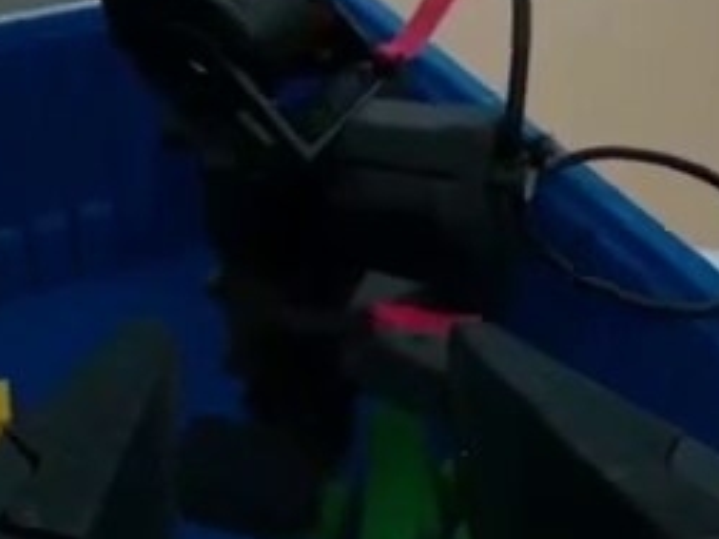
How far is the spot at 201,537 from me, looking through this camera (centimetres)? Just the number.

50.1

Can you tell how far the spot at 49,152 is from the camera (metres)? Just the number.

0.548

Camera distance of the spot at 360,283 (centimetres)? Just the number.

38.1

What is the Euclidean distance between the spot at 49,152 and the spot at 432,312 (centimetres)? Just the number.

30.0

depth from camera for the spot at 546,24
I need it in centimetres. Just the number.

101.1

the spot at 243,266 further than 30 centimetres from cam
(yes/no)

Yes.

